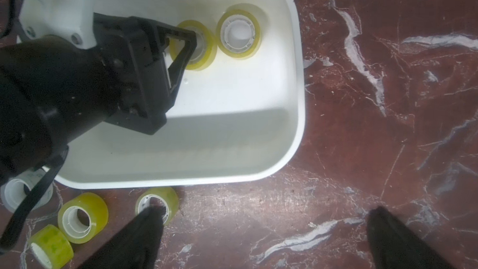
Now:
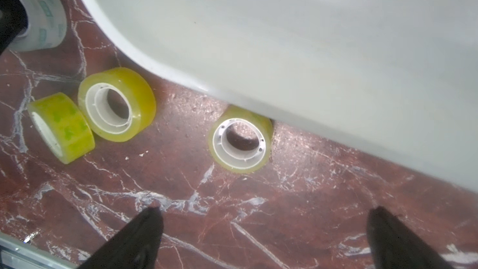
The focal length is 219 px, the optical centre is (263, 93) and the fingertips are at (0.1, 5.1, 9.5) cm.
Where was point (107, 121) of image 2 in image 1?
[78, 231]
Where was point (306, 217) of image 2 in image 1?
[220, 245]
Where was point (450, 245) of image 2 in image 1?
[309, 223]
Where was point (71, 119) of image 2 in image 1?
[55, 238]
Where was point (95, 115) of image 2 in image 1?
[70, 229]
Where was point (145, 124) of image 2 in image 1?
[103, 223]
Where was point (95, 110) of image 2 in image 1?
[70, 227]
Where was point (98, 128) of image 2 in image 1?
[73, 238]
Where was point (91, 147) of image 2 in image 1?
[71, 255]
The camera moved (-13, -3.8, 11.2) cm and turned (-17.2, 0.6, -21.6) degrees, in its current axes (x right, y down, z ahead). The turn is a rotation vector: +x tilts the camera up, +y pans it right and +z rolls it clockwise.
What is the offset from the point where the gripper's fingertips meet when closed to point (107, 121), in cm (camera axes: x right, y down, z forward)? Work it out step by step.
Same point in image 1: (78, 231)
Lens distortion: small
Corrected for the turn = (78, 231) rotated by (17.2, -0.6, 21.6) degrees = (67, 85)
Shift in x = 67 - 107 = -40 px
Pixels from centre = 67 - 263 = -196 px
Depth = (focal length * move right - pixels from centre * move ahead) / shift = (219 * (-13) - (-196) * 11.2) / (-40) = (-2847 - (-2195.2)) / (-40) = -651.8 / (-40) = 16.3 cm
Right of the camera ~ -11.6 cm
Down from the camera ~ 1.9 cm
Offset = (right, down, depth) - fingertips = (-11.6, 1.9, 16.3) - (0.1, 5.1, 9.5) = (-11.7, -3.2, 6.8) cm
Between the fingers? no
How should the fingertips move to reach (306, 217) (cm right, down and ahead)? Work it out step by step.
Same point in image 1: (220, 245)
Lens distortion: small
Corrected for the turn = (220, 245) rotated by (17.2, -0.6, 21.6) degrees = (188, 142)
Shift in x = 188 - 306 = -118 px
Pixels from centre = 188 - 263 = -75 px
Depth = (focal length * move right - pixels from centre * move ahead) / shift = (219 * (-13) - (-75) * 11.2) / (-118) = (-2847 - (-840)) / (-118) = -2007 / (-118) = 17.0 cm
Right of the camera ~ 3.4 cm
Down from the camera ~ 9.0 cm
Offset = (right, down, depth) - fingertips = (3.4, 9.0, 17.0) - (0.1, 5.1, 9.5) = (3.3, 3.9, 7.5) cm
Between the fingers? no
